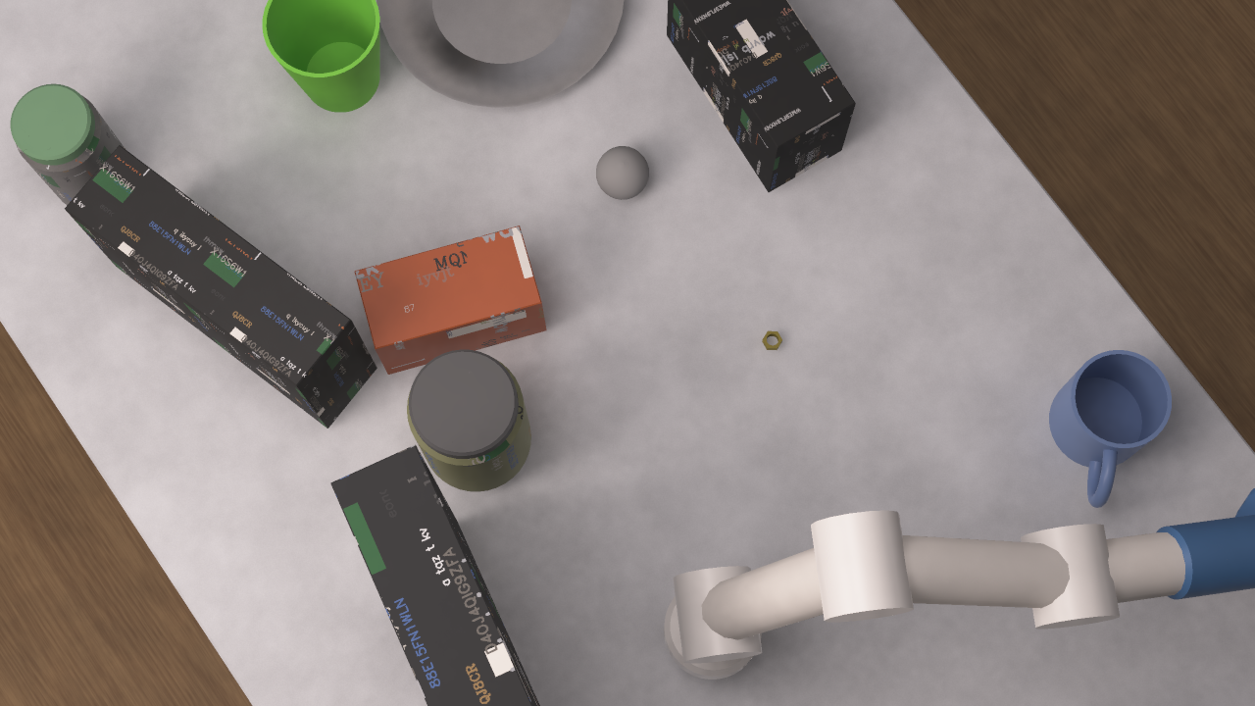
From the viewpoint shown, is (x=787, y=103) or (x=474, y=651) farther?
(x=787, y=103)

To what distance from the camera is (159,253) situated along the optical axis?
1367 millimetres

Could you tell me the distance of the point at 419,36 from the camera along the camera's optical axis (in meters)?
1.544

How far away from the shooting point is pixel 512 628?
1448 mm

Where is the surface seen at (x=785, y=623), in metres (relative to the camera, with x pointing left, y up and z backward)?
(-0.098, -0.168, -1.255)

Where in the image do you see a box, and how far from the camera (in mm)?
(451, 299), 1423 mm

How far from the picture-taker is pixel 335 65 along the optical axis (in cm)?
154.6

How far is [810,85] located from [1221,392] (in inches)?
42.94

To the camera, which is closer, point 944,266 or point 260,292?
point 260,292

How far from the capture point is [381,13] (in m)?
1.541

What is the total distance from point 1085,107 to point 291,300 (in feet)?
4.416

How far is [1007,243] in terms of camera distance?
4.970ft

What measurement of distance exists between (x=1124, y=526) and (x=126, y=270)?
74.7 cm

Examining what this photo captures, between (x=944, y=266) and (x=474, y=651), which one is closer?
(x=474, y=651)

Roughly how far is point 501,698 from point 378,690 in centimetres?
30.6

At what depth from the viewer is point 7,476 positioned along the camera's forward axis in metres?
2.326

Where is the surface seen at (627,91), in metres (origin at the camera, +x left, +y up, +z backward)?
(0.000, 0.200, -1.545)

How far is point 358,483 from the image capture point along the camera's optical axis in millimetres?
1183
